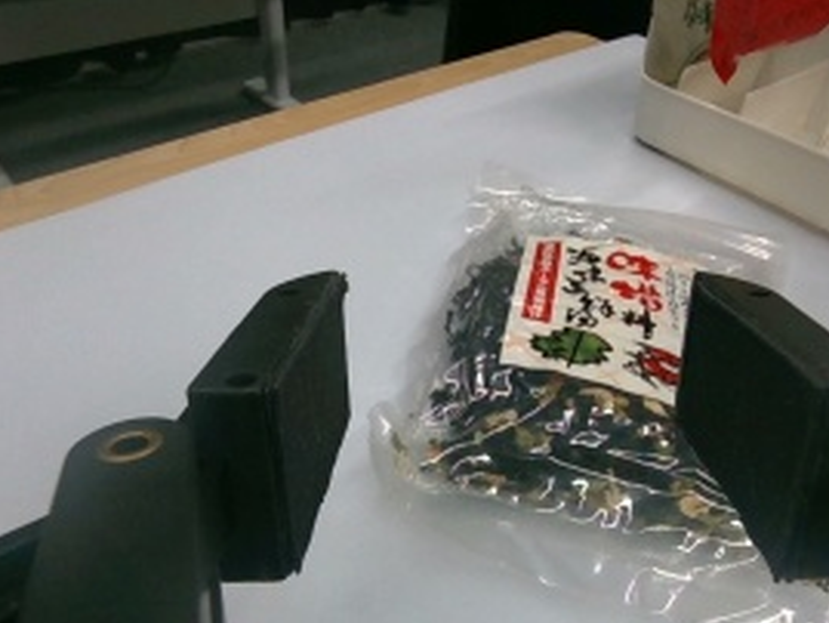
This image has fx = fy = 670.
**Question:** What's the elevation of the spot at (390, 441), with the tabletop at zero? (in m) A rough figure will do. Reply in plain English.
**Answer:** Its height is 0.02 m.

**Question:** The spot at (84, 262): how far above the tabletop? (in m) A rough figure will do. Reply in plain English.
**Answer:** Its height is 0.00 m.

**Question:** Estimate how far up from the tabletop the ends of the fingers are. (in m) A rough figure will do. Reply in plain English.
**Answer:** I'd estimate 0.15 m.

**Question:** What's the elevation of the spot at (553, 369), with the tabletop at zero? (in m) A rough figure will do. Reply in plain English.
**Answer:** Its height is 0.03 m.

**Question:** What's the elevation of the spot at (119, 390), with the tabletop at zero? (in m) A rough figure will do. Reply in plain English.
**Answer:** Its height is 0.00 m.

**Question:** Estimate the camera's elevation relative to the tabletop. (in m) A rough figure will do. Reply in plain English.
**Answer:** The camera is at 0.22 m.

